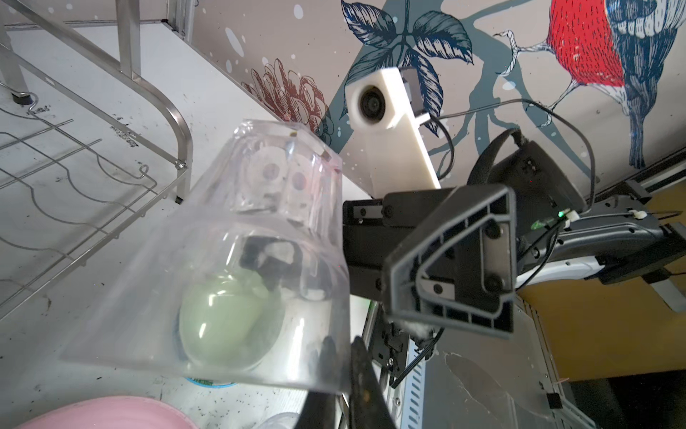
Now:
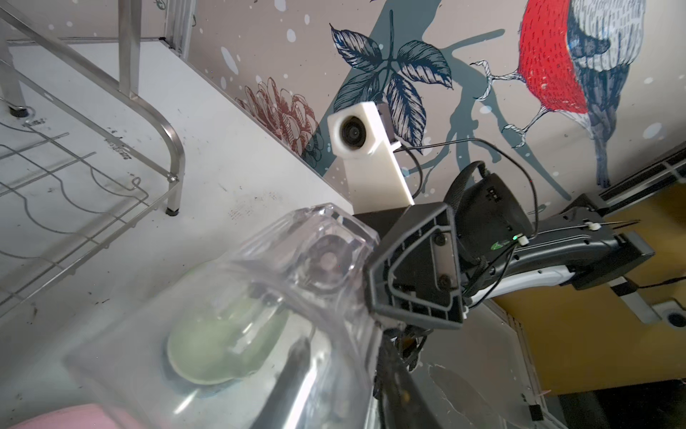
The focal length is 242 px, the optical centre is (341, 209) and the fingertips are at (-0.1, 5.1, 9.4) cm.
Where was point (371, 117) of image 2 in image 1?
[391, 87]
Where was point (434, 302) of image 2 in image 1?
[477, 308]
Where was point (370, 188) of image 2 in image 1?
[391, 167]
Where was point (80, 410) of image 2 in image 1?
[96, 403]
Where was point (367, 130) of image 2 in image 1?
[387, 102]
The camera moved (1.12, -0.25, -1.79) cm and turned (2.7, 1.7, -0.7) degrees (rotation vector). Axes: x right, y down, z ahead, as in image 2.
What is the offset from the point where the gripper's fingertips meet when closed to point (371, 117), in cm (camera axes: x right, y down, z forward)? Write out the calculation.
In image 1: (391, 87)
Lens distortion: small
Corrected for the turn = (391, 87) rotated by (-2.7, -1.7, 0.7) degrees = (384, 102)
Disparity in y = 102 - 117 = -15 px
Pixels from centre = 102 - 209 = -107 px
Depth = (focal length * move down - pixels from centre * move ahead) / disparity = (242 * (-0.25) - (-107) * (-1.79)) / (-15) = (-60.5 - 191.53) / (-15) = -252.03 / (-15) = 16.8 cm
Right of the camera ≈ 2.0 cm
Down from the camera ≈ -5.9 cm
Offset = (right, down, depth) - fingertips = (2.0, -5.9, 16.8) - (-0.1, 5.1, 9.4) = (2.1, -11.0, 7.4) cm
If I closed now, would that point be between the fingertips? no
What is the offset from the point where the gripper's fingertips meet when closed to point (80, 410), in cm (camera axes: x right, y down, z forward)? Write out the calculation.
In image 1: (96, 403)
Lens distortion: small
Corrected for the turn = (96, 403) rotated by (-2.7, -1.7, 0.7) degrees = (68, 426)
Disparity in y = 426 - 410 = 16 px
Pixels from centre = 426 - 209 = 217 px
Depth = (focal length * move down - pixels from centre * move ahead) / disparity = (242 * (-0.25) - 217 * (-1.79)) / 16 = (-60.5 - (-388.43)) / 16 = 327.93 / 16 = 20.5 cm
Right of the camera ≈ -22.2 cm
Down from the camera ≈ 16.0 cm
Offset = (right, down, depth) - fingertips = (-22.2, 16.0, 20.5) - (-0.1, 5.1, 9.4) = (-22.1, 10.9, 11.1) cm
If I closed now, would that point be between the fingertips? no
